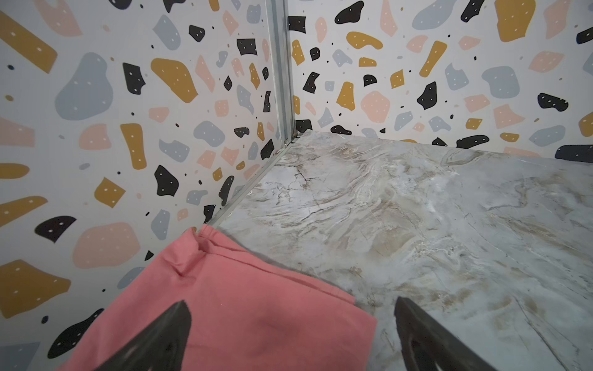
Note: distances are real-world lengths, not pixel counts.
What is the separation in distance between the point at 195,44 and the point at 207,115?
0.087 meters

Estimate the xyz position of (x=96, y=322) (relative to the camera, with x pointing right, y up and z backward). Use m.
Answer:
(-0.149, -0.091, -0.158)

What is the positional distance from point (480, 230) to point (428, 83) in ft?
0.862

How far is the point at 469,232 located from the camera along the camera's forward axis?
0.244 m

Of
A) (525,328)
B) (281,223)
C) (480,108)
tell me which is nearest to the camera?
(525,328)

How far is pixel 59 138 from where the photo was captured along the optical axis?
18.7 cm

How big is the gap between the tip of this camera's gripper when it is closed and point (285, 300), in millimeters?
84

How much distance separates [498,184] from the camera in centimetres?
30.3

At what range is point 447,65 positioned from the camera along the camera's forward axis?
1.156 feet

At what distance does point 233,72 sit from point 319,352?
1.249ft

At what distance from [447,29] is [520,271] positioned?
339 mm

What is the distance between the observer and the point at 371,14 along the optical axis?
357 mm

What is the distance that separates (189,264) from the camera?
0.665ft

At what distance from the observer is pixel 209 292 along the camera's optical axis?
17.9 centimetres

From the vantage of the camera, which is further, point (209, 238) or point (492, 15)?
point (492, 15)

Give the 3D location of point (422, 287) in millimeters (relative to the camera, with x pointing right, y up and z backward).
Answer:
(126, -84, -201)

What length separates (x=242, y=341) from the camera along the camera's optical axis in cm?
14.9

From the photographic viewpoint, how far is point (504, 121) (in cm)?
36.0

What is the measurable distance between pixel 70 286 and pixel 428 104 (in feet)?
1.874

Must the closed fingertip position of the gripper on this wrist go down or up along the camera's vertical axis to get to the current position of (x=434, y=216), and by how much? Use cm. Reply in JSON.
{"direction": "up", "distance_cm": 2.3}

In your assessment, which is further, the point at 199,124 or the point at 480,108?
the point at 480,108

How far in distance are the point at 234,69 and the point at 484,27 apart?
39.2 centimetres

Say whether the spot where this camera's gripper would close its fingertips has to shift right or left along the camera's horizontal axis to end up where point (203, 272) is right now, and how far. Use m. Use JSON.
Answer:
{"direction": "left", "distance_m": 0.083}

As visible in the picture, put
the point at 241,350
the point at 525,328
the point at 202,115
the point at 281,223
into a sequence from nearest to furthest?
1. the point at 241,350
2. the point at 525,328
3. the point at 281,223
4. the point at 202,115

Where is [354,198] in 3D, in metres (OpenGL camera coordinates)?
(0.091, -0.007, -0.306)

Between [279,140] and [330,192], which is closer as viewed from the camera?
[330,192]

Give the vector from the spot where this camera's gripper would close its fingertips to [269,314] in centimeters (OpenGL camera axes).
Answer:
(-1.8, -3.7, -6.9)
